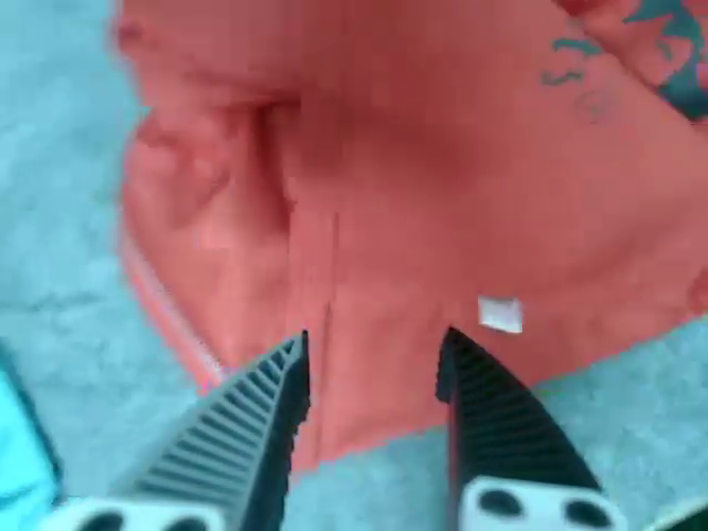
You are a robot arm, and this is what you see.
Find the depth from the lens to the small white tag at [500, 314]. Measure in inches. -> 7.5 inches, roughly.
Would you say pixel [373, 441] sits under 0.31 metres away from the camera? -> yes
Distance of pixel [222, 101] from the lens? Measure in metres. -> It's about 0.170 metres away.
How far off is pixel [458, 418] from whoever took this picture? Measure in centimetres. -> Approximately 9.6 centimetres.
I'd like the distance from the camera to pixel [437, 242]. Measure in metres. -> Its depth is about 0.179 metres.
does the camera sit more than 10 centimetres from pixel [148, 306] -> yes
